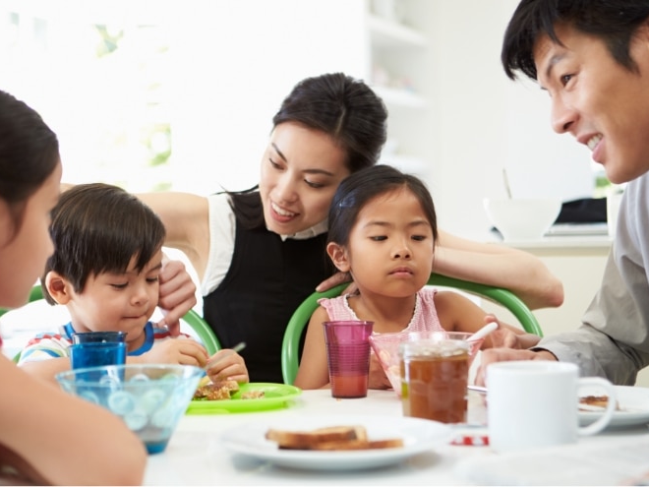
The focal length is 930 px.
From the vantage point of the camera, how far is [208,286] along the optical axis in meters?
2.20

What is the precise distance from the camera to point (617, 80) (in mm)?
1486

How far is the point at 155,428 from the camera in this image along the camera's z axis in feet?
3.34

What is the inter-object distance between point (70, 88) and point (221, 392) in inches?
94.4

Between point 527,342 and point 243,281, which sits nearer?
point 527,342

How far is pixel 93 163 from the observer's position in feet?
11.8

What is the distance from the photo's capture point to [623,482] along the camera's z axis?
852mm

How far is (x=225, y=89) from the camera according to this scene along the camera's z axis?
3.99 metres

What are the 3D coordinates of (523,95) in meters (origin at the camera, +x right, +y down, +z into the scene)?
(1.12, -0.83, 5.26)

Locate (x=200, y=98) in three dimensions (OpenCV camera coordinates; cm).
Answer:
(-52, -61, 391)

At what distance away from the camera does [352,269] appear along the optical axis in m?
2.03

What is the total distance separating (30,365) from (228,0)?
2926 millimetres

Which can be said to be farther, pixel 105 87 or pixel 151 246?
pixel 105 87

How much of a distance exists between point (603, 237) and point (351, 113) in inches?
52.4

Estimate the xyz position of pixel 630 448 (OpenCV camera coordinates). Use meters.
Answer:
(0.32, 0.21, 0.98)

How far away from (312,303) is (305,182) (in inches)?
11.2

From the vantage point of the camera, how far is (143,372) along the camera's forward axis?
3.51 feet

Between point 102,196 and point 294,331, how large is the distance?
18.5 inches

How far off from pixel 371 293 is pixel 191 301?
0.42 m

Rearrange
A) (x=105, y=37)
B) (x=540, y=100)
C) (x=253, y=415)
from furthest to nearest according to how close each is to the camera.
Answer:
(x=540, y=100) > (x=105, y=37) > (x=253, y=415)

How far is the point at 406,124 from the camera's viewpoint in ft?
17.8

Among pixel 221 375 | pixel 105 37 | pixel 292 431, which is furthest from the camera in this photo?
pixel 105 37

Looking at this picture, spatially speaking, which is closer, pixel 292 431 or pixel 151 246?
pixel 292 431
